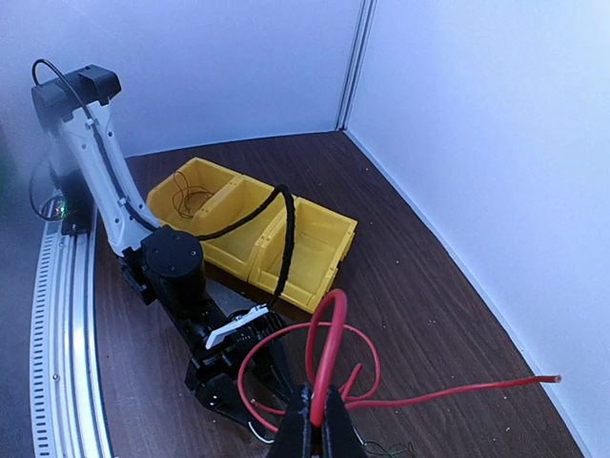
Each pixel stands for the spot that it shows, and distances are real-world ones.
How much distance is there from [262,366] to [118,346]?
25.8cm

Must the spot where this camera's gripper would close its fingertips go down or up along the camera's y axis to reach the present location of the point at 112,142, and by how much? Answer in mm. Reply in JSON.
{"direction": "up", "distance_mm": 148}

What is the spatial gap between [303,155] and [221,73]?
308 millimetres

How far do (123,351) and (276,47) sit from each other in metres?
0.77

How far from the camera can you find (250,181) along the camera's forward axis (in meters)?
0.61

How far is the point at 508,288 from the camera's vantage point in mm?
561

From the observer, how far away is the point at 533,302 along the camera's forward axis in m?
0.51

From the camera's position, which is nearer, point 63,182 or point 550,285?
point 550,285

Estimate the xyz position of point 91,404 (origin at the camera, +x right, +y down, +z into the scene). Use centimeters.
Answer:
(-31.4, 25.4, 34.1)

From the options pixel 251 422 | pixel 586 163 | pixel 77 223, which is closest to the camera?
pixel 251 422

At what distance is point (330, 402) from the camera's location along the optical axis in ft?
0.26

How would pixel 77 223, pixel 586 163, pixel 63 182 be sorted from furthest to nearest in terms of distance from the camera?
pixel 77 223 > pixel 63 182 > pixel 586 163

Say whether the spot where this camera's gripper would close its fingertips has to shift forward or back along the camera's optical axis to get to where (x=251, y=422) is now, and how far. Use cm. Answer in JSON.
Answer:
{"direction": "forward", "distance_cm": 18.4}

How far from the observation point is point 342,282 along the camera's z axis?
57.4 centimetres

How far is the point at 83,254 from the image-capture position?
20.22 inches

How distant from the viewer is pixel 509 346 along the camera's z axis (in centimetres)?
51.7

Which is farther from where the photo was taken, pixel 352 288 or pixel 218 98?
pixel 218 98

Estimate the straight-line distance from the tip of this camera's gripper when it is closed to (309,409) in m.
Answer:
0.01

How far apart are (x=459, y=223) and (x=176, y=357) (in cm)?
61.4

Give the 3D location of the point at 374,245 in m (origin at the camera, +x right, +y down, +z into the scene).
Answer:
(0.132, 0.038, 0.653)

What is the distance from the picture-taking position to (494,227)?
579 mm

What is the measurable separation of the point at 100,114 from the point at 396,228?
1.971 feet

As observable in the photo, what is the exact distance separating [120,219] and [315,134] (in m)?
0.71

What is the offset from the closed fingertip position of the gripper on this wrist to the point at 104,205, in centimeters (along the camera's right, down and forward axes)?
(-23.2, -7.8, 22.1)

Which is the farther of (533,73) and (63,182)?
(63,182)

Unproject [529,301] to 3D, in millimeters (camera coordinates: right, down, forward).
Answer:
(427, 146, 517)

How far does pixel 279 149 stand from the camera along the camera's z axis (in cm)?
85.1
